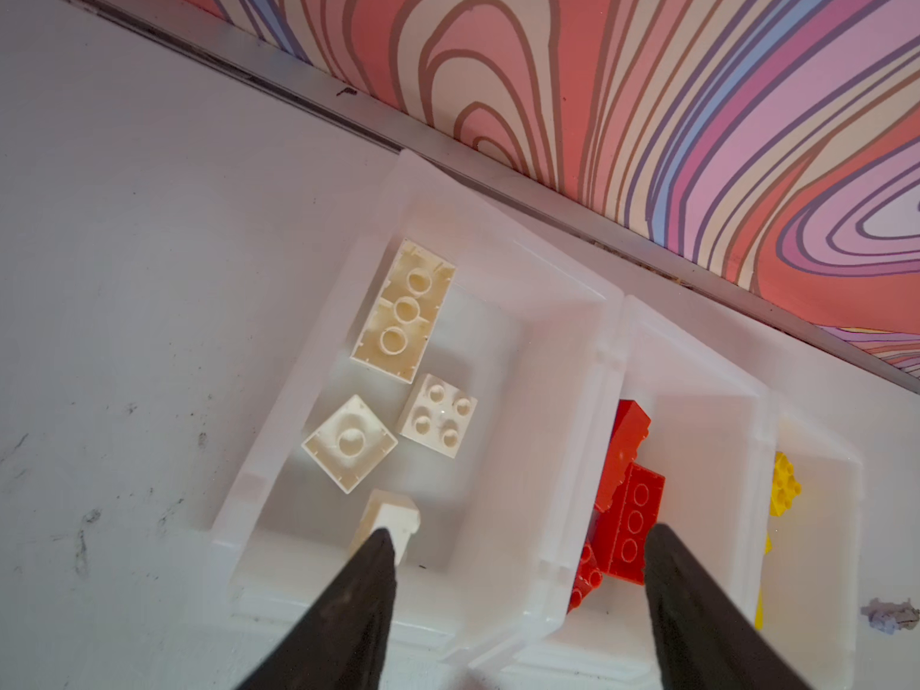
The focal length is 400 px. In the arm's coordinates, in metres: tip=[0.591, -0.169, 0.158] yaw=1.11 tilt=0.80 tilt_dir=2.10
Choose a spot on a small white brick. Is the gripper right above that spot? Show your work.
Small white brick: at (438, 411)
Going straight down, the gripper lands at: (390, 471)
Error right in the image ≈ 0.020 m
Error up in the image ≈ 0.030 m
Image right, in the arm's axes = (cos(yaw), sin(yaw)) = (cos(1.11), sin(1.11)) = (0.445, 0.896)
Image up, in the arm's axes = (-sin(yaw), cos(yaw)) = (-0.896, 0.445)
Move = error right × image right + error up × image up = 0.020 × (0.445, 0.896) + 0.030 × (-0.896, 0.445) = (-0.018, 0.031) m
Target = tip + move = (0.591, -0.169) + (-0.018, 0.031) = (0.573, -0.138) m
Distance to move = √((-0.018)² + 0.031²) = 0.036 m
Lined up (within 0.02 m)? 0.036 ≥ 0.02, so no
